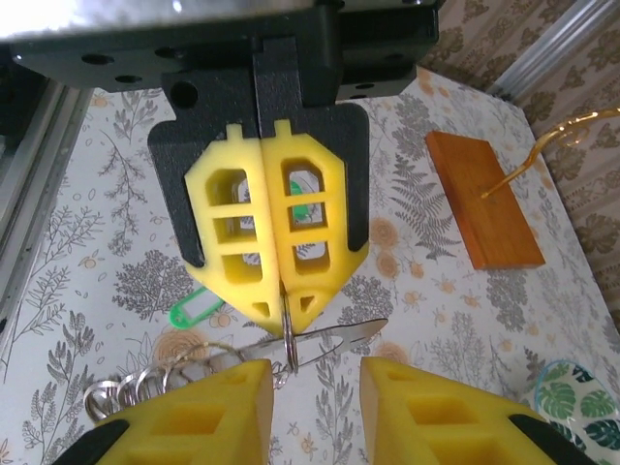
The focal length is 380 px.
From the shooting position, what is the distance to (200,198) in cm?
9.6

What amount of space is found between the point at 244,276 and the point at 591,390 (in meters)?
0.443

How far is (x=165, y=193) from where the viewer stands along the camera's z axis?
0.096 metres

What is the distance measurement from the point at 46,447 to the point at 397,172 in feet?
1.444

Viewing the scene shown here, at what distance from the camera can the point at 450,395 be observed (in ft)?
0.233

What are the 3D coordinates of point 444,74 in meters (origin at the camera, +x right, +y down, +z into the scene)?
(0.270, -0.325, 0.773)

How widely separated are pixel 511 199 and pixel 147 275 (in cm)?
49.2

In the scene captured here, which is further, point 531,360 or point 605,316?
point 605,316

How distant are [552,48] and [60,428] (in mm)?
901

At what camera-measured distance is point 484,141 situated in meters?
0.593

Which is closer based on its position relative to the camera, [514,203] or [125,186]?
[125,186]

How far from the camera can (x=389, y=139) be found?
1.730 ft

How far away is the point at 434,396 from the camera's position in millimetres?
71

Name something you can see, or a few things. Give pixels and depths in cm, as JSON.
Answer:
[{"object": "counter", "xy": [77, 252], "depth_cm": 29.7}, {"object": "green key", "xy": [194, 311], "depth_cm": 31.0}]

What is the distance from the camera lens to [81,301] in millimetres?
281

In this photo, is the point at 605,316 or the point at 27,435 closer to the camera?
the point at 27,435

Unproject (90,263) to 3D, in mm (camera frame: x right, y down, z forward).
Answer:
(-175, 25, 296)

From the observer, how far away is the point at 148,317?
0.295 metres
